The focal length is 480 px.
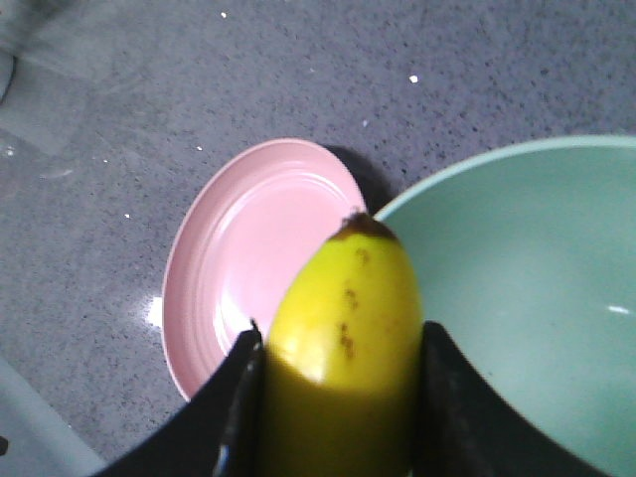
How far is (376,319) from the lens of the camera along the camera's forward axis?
0.095m

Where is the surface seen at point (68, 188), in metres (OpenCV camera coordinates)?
(-0.328, -0.052, 0.634)

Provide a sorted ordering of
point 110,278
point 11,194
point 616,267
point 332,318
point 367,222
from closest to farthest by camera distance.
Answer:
point 332,318
point 367,222
point 616,267
point 110,278
point 11,194

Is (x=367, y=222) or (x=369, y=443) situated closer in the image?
(x=369, y=443)

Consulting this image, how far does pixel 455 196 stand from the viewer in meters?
0.185

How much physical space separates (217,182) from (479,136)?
20.2 centimetres

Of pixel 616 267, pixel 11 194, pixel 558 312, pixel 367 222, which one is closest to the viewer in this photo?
pixel 367 222

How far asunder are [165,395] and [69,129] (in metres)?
0.478

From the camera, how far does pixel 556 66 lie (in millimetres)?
272

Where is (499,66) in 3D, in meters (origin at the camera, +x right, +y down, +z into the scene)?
(0.106, -0.097, 0.294)

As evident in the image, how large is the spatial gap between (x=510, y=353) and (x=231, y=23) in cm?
43.4

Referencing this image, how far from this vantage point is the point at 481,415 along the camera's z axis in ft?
0.243

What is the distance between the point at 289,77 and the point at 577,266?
0.968ft

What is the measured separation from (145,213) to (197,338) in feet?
0.573

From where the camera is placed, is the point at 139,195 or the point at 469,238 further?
the point at 139,195

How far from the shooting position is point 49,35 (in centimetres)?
90.2

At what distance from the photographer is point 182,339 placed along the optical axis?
379mm

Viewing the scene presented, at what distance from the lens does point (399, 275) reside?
4.08 inches

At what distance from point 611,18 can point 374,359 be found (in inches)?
10.29

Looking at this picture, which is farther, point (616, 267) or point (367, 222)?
point (616, 267)

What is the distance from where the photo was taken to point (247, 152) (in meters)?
0.371

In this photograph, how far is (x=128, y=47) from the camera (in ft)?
2.165

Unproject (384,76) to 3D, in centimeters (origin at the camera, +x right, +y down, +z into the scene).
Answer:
(4.5, -10.9, 35.0)
